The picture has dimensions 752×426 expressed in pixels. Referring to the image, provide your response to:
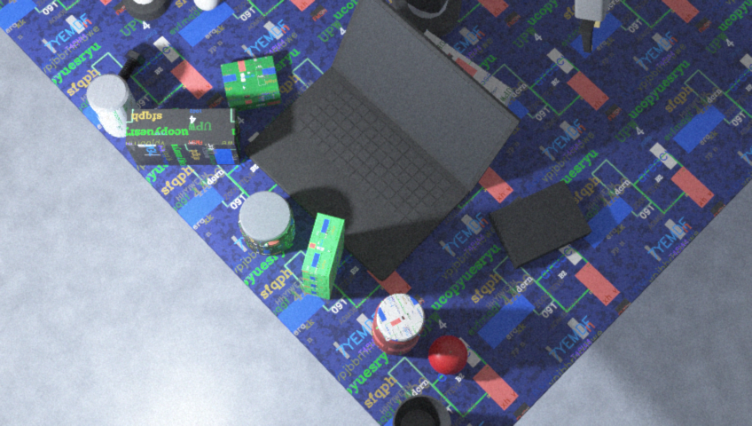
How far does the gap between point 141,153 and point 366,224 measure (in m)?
0.382

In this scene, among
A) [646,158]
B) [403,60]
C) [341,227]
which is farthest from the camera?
[646,158]

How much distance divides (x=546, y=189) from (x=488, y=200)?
99 mm

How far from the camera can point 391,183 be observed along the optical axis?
1.708m

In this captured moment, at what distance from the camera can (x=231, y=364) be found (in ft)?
8.391

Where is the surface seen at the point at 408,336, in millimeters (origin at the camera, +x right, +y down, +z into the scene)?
(48, 183, 1510)

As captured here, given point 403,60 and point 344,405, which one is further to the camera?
point 344,405

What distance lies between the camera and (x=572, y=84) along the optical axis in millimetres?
1784

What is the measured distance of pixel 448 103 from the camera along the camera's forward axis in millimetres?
1626

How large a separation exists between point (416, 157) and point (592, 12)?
1.272ft

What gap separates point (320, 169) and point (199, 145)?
0.211m

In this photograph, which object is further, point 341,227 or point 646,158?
point 646,158

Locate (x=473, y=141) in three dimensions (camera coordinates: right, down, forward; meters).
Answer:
(0.155, -0.114, 1.638)

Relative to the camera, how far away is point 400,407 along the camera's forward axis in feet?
5.081

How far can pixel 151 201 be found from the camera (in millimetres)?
2665

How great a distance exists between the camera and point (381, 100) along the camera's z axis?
172.7cm

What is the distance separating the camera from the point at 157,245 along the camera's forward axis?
103.67 inches

